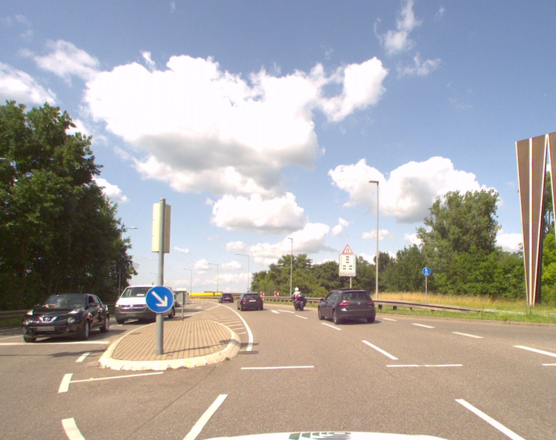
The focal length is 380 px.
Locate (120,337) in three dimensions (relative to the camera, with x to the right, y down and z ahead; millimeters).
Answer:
(-5430, 4091, 13412)

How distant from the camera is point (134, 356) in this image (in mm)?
8299

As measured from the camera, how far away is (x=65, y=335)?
12.2m

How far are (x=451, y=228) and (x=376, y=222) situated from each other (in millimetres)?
57375

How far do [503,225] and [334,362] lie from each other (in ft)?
260

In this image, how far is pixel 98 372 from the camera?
7237 mm

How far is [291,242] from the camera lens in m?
50.1

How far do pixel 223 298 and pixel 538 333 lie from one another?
46498 mm

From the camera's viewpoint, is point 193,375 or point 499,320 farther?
point 499,320

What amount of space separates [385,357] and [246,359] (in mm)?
3046

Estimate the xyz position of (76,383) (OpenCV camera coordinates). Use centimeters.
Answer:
(-332, 268, 632)

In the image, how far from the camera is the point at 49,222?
94.8ft

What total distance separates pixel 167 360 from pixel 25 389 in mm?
2566

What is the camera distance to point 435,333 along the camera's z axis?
37.3ft

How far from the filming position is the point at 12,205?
28.5 metres

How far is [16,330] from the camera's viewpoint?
18.2m

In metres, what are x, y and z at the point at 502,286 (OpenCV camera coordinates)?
(37.20, 10.64, 58.57)

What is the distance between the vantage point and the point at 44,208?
2358 cm

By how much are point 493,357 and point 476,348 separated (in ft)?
3.91

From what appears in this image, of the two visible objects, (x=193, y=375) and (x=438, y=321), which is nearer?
(x=193, y=375)

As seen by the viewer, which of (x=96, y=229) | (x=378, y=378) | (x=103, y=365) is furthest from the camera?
(x=96, y=229)

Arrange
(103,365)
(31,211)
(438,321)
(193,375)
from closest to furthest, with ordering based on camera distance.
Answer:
(193,375)
(103,365)
(438,321)
(31,211)

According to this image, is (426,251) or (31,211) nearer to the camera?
(31,211)
